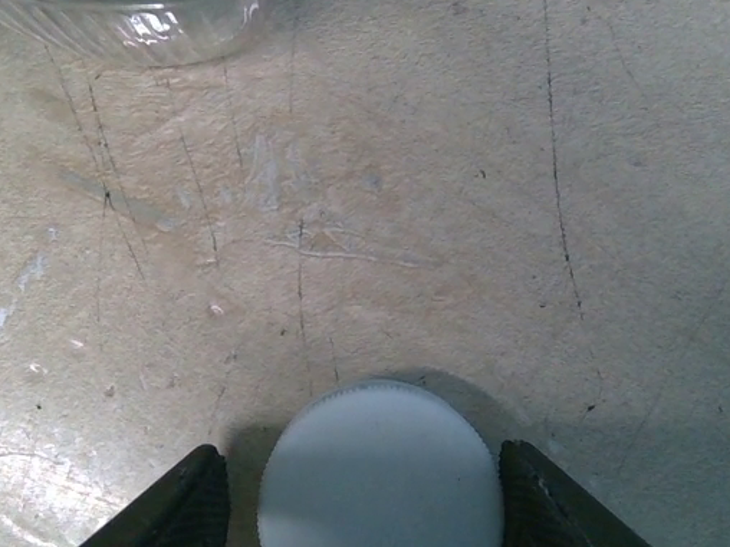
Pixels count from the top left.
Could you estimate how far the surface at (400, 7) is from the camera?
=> Looking through the camera, the surface at (400, 7) is about 11.0 cm away.
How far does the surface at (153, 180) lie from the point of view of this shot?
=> The surface at (153, 180) sits 10.5 cm from the camera.
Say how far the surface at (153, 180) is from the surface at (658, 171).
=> Measured point to point, the surface at (153, 180) and the surface at (658, 171) are 9.4 cm apart.
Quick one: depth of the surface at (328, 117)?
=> The surface at (328, 117) lies at roughly 10.7 cm from the camera.
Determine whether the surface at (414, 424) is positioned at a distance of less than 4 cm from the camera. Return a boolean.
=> False
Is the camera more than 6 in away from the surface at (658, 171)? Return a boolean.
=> False
